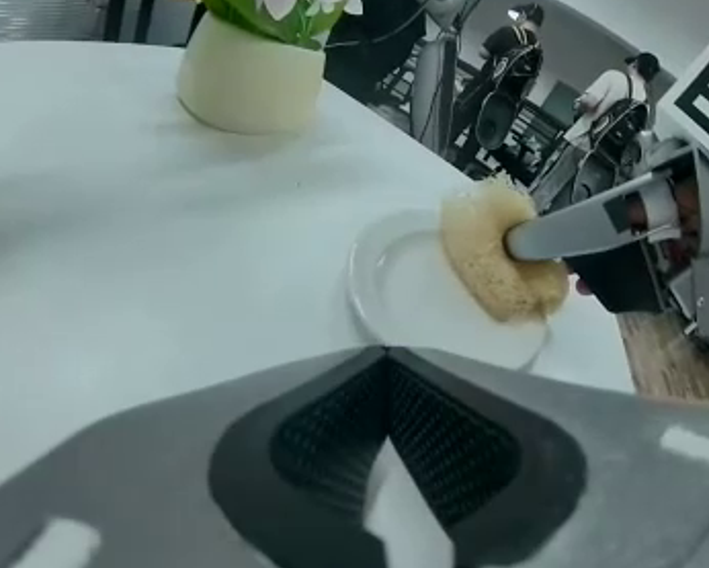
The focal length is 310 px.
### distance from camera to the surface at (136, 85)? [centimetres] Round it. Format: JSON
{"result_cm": 20}

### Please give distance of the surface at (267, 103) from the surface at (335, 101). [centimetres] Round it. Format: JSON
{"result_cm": 21}

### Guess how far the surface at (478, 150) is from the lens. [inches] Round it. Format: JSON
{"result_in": 87}

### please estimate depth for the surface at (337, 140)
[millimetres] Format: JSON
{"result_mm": 289}

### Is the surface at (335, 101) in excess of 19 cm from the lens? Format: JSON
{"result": true}

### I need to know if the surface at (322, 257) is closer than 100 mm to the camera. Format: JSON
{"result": false}

